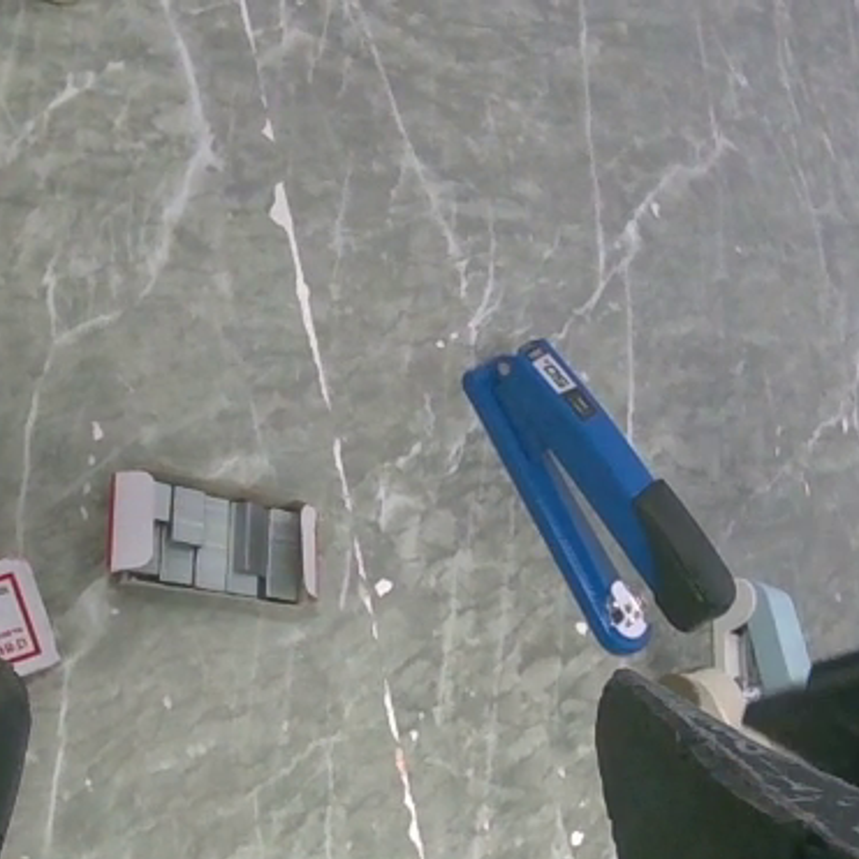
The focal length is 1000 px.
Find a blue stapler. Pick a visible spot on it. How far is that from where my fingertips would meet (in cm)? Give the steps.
Where the fingertips would meet: at (306, 679), depth: about 14.9 cm
Blue stapler: at (556, 438), depth: about 43.9 cm
Forward = object depth - fingertip depth = 43.9 - 14.9 = 29.0 cm
Right of the fingertips: about 9.8 cm
Down from the fingertips: about -7.1 cm
Distance = sqrt(forward^2 + right^2 + down^2) = sqrt(29.0^2 + 9.8^2 + (-7.1)^2) = 31.4 cm
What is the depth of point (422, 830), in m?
0.392
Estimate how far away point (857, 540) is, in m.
0.621
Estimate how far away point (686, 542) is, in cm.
43.0
